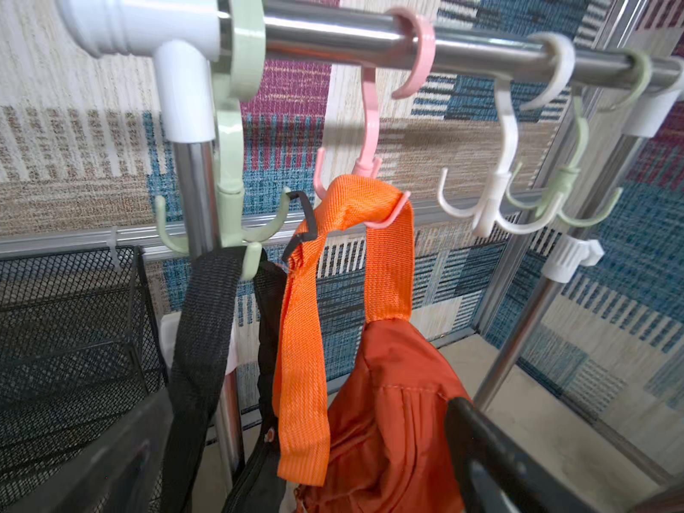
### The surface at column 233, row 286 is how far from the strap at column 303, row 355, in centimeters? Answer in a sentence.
The distance separating the strap at column 303, row 355 and the surface at column 233, row 286 is roughly 6.2 centimeters.

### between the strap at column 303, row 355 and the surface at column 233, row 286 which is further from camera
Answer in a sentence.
Seen from the camera, of the strap at column 303, row 355 and the surface at column 233, row 286 the further one is the strap at column 303, row 355.

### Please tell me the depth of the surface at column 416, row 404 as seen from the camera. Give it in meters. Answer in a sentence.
The distance from the camera to the surface at column 416, row 404 is 0.233 meters.

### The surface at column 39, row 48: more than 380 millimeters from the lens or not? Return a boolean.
false

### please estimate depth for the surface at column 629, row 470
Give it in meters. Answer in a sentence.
From the viewpoint of this photo, the surface at column 629, row 470 is 0.607 meters away.

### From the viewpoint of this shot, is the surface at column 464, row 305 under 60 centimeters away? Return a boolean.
false

